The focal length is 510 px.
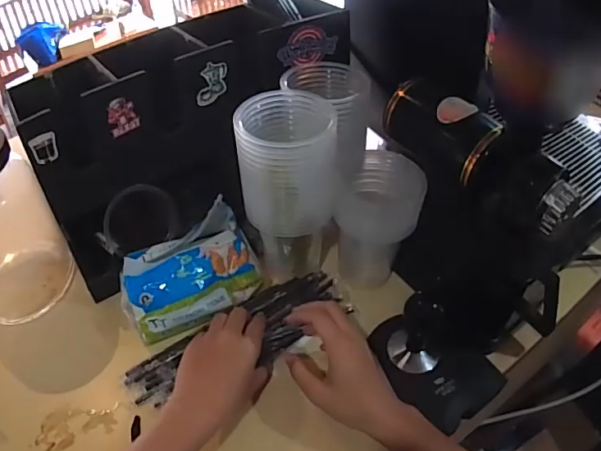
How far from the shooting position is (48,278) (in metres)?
0.593

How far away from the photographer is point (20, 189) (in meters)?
0.642

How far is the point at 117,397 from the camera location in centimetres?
48.2

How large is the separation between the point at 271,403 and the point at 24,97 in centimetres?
43.0

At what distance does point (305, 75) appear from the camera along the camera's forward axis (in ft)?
1.727

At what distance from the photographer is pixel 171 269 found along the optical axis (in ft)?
1.685

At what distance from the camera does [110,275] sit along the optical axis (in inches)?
22.42

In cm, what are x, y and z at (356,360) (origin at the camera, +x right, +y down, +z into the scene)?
(5.0, 11.7, 42.8)

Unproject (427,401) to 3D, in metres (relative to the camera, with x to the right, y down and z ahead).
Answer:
(0.129, 0.172, 0.470)

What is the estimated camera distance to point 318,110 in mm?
469

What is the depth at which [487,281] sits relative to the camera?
19.23 inches

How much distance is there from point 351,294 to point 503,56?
31.2 centimetres

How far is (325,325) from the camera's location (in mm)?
448

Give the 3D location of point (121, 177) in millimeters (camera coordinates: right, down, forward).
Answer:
(-204, -58, 554)
